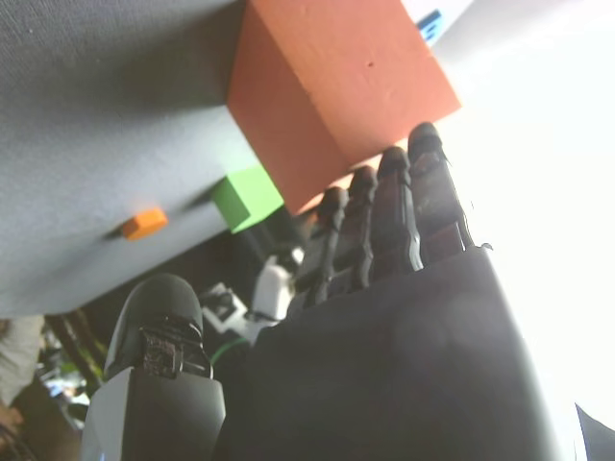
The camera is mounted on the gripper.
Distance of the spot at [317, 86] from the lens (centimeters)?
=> about 16.7 cm
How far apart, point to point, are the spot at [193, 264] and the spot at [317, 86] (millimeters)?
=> about 773 mm
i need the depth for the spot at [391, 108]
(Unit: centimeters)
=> about 18.2 cm
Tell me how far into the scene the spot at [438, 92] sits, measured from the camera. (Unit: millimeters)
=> about 197 mm
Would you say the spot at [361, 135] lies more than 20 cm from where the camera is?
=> no
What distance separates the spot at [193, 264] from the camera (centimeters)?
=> about 84.1 cm
